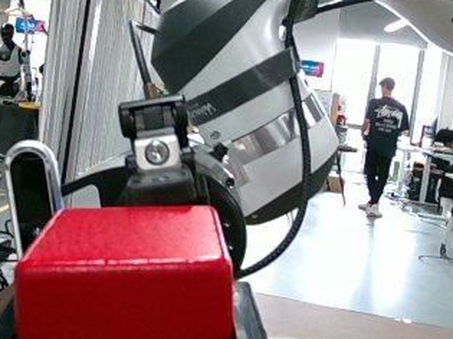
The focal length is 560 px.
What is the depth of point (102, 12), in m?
1.344
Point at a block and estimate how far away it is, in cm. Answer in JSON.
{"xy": [122, 318], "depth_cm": 12.2}
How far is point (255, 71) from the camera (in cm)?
42.2
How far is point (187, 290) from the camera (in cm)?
12.3
